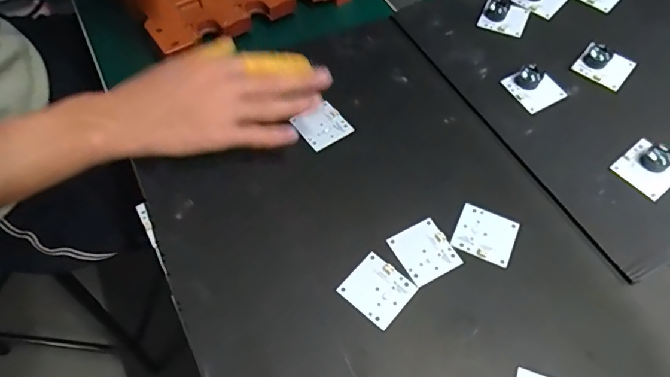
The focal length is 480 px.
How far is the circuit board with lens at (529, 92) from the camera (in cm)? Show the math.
Edge pixels: (499, 81), (567, 95)
Actual size: about 6.8 cm
Size in the image = sqrt((567 - 499)^2 + (95 - 81)^2) = 69 px
Depth = focal length * actual size / size in the image = 480 * 6.8 / 69 = 47.3 cm
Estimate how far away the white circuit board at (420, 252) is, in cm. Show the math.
Edge pixels: (409, 227), (441, 276)
Actual size: about 4.7 cm
Size in the image = sqrt((441 - 409)^2 + (276 - 227)^2) = 59 px
Depth = focal length * actual size / size in the image = 480 * 4.7 / 59 = 38.2 cm
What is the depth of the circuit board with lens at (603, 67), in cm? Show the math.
Edge pixels: (581, 53), (626, 79)
Actual size: about 5.1 cm
Size in the image = sqrt((626 - 581)^2 + (79 - 53)^2) = 52 px
Depth = focal length * actual size / size in the image = 480 * 5.1 / 52 = 47.1 cm
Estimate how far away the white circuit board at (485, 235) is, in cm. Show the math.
Edge pixels: (456, 224), (513, 246)
Actual size: about 5.1 cm
Size in the image = sqrt((513 - 456)^2 + (246 - 224)^2) = 61 px
Depth = focal length * actual size / size in the image = 480 * 5.1 / 61 = 40.1 cm
